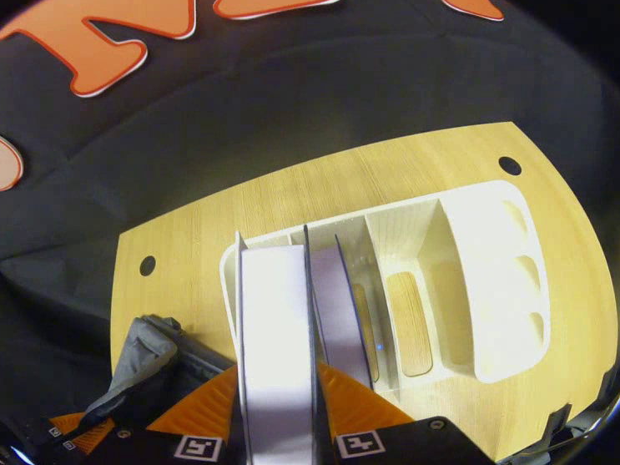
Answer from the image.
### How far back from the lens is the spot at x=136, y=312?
484 millimeters.

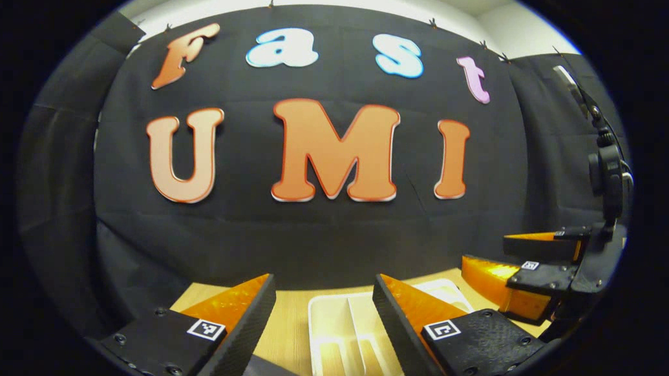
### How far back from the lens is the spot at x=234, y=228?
578 millimeters.

